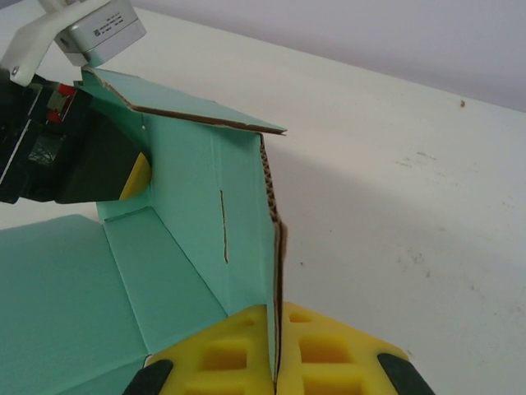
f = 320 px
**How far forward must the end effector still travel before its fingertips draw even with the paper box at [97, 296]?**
Around 10.5 centimetres.

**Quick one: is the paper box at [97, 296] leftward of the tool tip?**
Yes.

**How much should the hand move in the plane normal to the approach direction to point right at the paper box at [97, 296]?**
Left 12.1 centimetres, down 9.1 centimetres.

